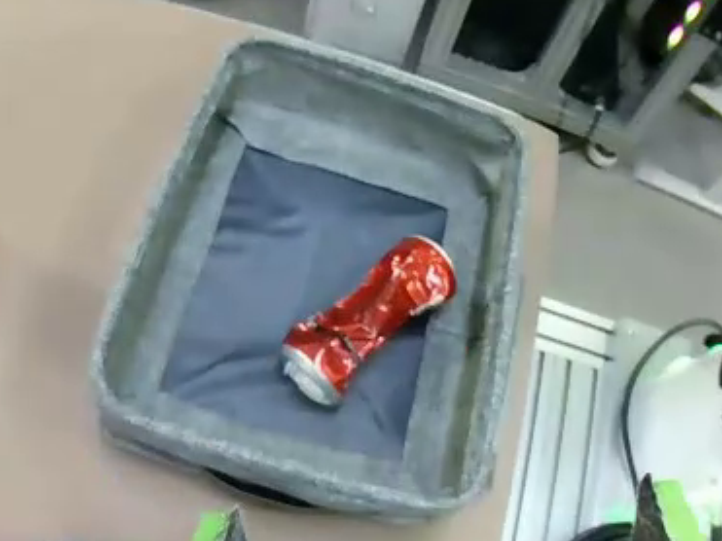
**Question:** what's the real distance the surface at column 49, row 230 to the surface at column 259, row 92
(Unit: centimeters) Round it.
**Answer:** about 18 cm

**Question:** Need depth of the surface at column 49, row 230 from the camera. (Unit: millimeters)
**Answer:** about 465 mm

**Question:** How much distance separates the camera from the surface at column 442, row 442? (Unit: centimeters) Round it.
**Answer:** about 44 cm

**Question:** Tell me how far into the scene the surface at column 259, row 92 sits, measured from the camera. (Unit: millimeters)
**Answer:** about 513 mm

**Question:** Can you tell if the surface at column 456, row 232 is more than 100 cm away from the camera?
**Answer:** no

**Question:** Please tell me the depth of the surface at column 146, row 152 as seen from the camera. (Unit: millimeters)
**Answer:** about 512 mm

